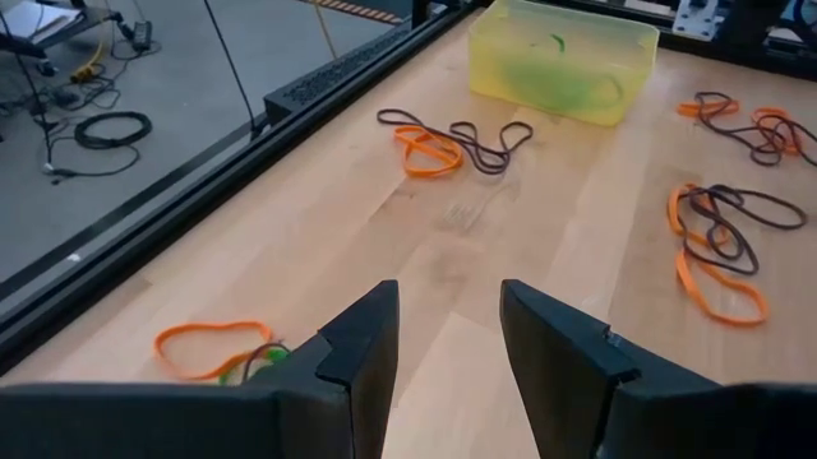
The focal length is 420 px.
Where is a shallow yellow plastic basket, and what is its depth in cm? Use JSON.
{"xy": [563, 61], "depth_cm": 41.0}
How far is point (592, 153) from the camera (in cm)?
40.3
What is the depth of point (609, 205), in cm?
35.3
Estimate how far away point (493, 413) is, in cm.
23.5
